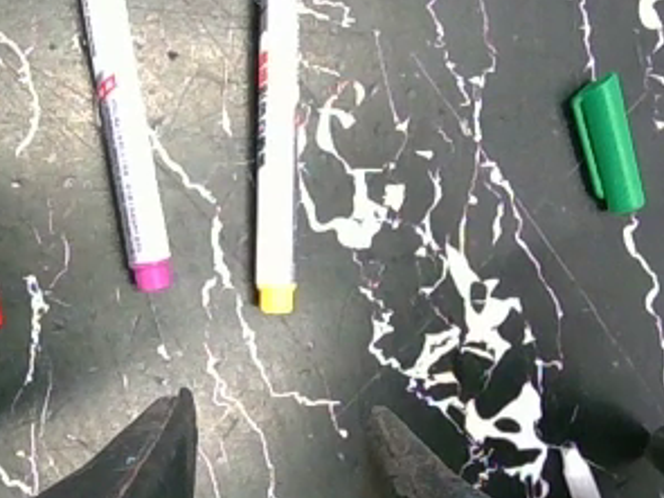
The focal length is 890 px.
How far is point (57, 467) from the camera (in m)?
0.230
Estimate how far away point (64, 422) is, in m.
0.229
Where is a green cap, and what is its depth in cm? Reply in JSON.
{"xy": [602, 120], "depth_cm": 26.2}
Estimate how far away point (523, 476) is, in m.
0.280
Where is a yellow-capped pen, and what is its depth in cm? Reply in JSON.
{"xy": [277, 41], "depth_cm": 22.5}
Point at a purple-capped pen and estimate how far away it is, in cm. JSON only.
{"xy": [115, 98], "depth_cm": 21.3}
